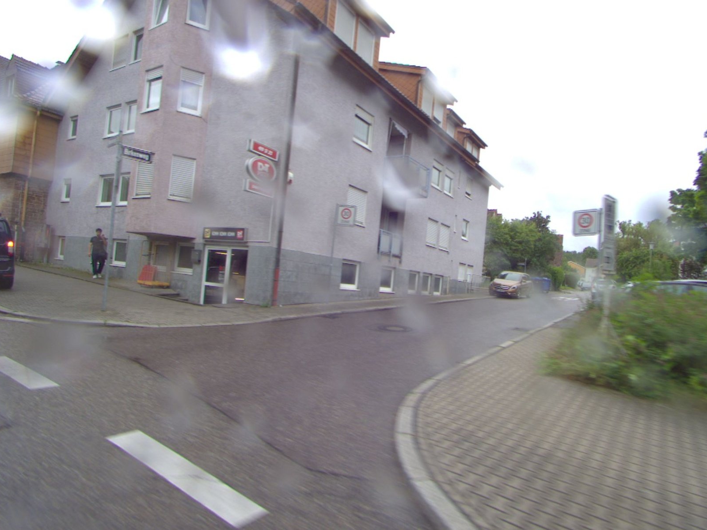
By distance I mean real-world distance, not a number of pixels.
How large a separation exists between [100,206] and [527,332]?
56.5 ft

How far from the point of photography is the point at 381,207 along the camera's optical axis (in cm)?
1714

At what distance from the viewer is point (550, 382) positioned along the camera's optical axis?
20.7ft

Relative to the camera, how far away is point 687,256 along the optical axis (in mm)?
28443

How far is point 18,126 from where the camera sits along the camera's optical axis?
20091mm

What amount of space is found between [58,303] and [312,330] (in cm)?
588

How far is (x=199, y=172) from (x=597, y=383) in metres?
12.9

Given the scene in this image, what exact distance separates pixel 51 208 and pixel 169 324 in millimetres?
16164

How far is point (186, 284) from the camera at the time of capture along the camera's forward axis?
1487cm

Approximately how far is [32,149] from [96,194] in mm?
4757

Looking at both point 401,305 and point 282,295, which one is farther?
point 401,305

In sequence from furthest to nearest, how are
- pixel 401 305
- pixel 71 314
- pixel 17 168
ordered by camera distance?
pixel 17 168, pixel 401 305, pixel 71 314

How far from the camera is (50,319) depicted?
8.41 meters

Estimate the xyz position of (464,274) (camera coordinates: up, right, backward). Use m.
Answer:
(-0.65, 7.44, -28.97)

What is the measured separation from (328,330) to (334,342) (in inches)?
55.2

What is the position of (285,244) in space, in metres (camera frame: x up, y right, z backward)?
(0.58, -1.99, -12.96)

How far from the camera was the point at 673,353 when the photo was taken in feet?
19.3

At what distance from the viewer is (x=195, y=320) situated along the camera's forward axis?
9722 millimetres

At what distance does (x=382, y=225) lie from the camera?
1929 centimetres

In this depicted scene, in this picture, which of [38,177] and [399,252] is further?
[38,177]

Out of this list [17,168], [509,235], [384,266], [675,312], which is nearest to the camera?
[675,312]

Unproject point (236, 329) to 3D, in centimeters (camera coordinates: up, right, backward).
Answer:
(-133, -249, -937)

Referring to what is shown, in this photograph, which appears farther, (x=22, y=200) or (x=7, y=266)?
(x=22, y=200)
